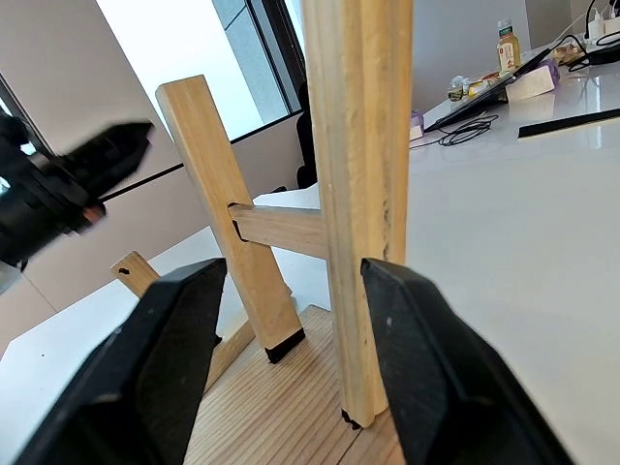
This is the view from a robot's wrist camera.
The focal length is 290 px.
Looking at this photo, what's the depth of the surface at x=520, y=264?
253 millimeters, roughly.
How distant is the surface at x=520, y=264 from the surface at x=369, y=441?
Best guess: 200 millimeters.
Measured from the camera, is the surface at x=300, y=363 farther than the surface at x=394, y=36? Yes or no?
Yes.
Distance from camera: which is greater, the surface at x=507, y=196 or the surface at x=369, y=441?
the surface at x=507, y=196
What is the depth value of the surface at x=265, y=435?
183 millimeters or so.
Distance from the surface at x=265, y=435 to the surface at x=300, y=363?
approx 55 millimeters
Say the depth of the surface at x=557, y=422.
I'd say 148 millimeters.
